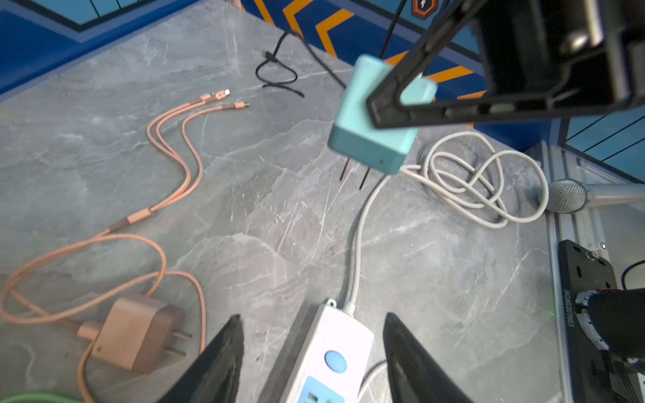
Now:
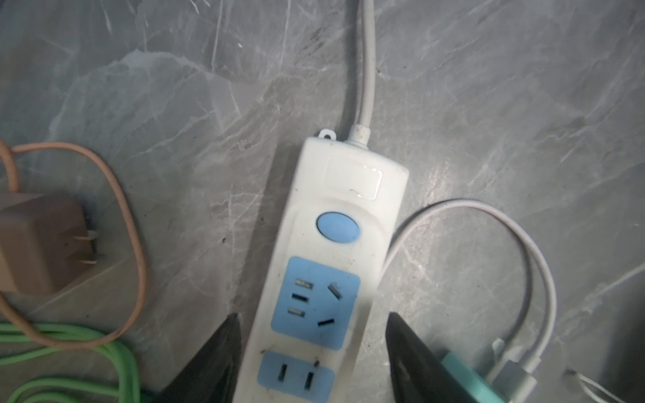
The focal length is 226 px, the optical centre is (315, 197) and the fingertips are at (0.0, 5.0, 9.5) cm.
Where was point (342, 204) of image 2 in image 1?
[338, 347]
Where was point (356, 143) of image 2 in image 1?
[347, 312]
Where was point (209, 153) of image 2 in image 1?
[264, 297]
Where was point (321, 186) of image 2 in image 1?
[329, 333]
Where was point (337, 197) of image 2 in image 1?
[336, 342]
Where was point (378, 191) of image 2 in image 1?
[358, 343]
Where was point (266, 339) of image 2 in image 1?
out of view
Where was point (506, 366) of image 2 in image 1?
out of view
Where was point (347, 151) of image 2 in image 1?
[344, 317]
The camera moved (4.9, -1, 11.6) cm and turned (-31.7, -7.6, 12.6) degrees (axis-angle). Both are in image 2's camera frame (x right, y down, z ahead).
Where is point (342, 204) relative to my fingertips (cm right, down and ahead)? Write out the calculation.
In image 1: (338, 347)
Lens distortion: small
With the camera's turn undone = (338, 347) rotated by (31.7, 7.6, -12.6) degrees = (378, 197)
Disparity in x = 378 - 342 = 36 px
Pixels from centre = 378 - 315 = 63 px
Depth = (focal length * move right - pixels from centre * move ahead) / disparity = (226 * 4.9 - 63 * 11.6) / 36 = (1107.4 - 730.8) / 36 = 376.6 / 36 = 10.5 cm
Right of the camera = (x - centre x) * depth / focal length = (342 - 315) * 10.5 / 226 = 1.3 cm
Down from the camera = (y - centre y) * depth / focal length = (204 - 197) * 10.5 / 226 = 0.3 cm
From the fingertips = (right, down, depth) - fingertips = (1.3, 0.3, 10.5) - (0.0, 5.0, 9.5) = (1.3, -4.7, 1.0) cm
Between the fingers? no
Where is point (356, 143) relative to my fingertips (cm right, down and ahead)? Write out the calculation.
In image 1: (347, 312)
Lens distortion: small
With the camera's turn undone = (347, 312) rotated by (31.7, 7.6, -12.6) degrees = (384, 168)
Disparity in x = 384 - 356 = 28 px
Pixels from centre = 384 - 315 = 69 px
Depth = (focal length * move right - pixels from centre * move ahead) / disparity = (226 * 4.9 - 69 * 11.6) / 28 = (1107.4 - 800.4) / 28 = 307 / 28 = 11.0 cm
Right of the camera ~ 2.0 cm
Down from the camera ~ -2.5 cm
From the fingertips = (right, down, depth) - fingertips = (2.0, -2.5, 11.0) - (0.0, 5.0, 9.5) = (2.0, -7.5, 1.5) cm
Between the fingers? no
